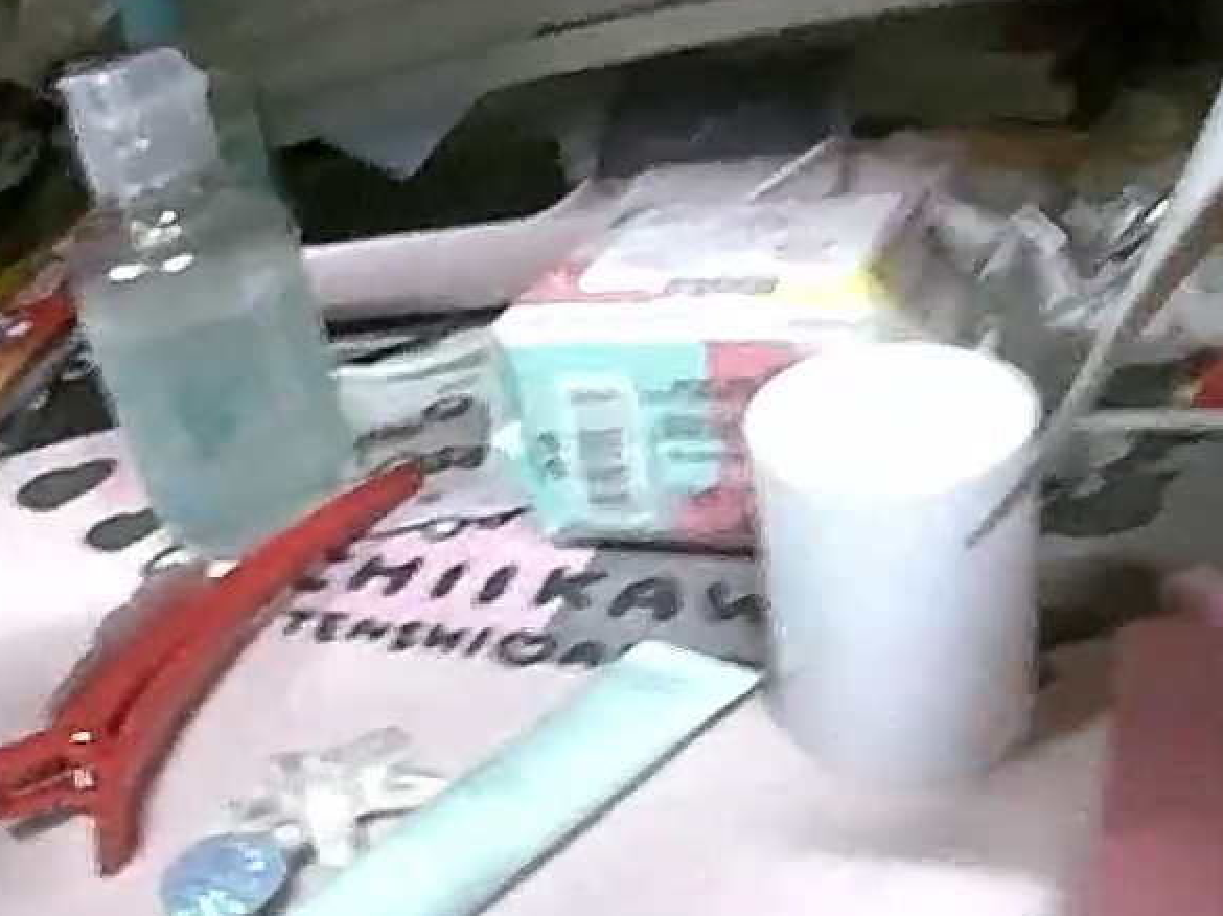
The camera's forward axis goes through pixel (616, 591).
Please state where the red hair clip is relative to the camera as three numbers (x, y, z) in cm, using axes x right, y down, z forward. (-7.7, 0.8, 21.9)
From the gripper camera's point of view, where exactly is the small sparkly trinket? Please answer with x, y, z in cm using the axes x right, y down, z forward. (-5.7, 4.0, 17.7)
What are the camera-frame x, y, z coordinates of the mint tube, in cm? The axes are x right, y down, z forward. (-1.4, 3.0, 17.7)
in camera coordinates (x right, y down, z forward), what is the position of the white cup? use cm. (3.5, -0.2, 16.4)
